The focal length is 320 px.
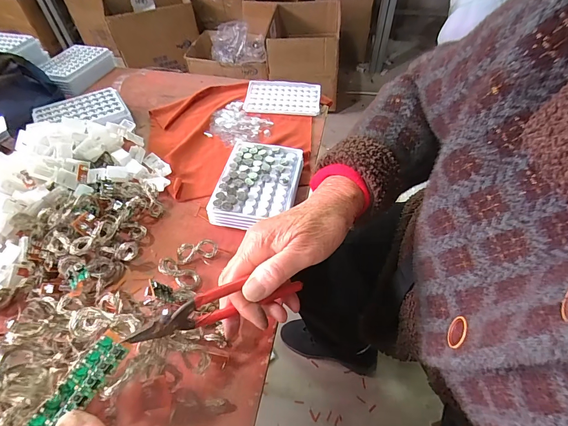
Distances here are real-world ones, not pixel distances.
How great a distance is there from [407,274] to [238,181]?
23.2 centimetres

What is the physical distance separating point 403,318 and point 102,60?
0.686m

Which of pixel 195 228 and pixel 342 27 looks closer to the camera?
pixel 195 228

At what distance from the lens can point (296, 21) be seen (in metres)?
1.417

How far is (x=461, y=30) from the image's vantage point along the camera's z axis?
3.706 feet

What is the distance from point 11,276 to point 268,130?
0.368 metres

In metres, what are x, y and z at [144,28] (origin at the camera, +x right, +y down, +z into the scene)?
(-0.616, -0.814, 1.416)

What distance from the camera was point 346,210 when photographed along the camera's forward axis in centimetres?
27.7

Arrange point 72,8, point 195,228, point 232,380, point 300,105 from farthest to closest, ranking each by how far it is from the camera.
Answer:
point 72,8 > point 300,105 > point 195,228 > point 232,380

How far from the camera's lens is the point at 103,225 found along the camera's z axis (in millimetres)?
350

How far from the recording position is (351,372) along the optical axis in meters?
0.775

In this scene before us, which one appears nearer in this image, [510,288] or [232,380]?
[510,288]

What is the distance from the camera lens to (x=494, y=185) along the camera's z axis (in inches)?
8.22

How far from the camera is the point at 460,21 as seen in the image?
3.629 ft

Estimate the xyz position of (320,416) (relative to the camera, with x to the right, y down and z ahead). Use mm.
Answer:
(83, 456, 721)

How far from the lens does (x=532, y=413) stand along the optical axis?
0.178 m

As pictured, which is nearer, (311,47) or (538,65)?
(538,65)

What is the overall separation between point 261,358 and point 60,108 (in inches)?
19.24

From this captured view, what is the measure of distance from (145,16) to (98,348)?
1.584 m

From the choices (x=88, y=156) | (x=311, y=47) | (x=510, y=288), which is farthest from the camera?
(x=311, y=47)

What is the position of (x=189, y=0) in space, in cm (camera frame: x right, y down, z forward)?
(-41.0, -92.2, 139.6)

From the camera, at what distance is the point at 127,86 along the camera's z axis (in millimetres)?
586

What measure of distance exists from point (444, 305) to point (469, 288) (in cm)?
3.1
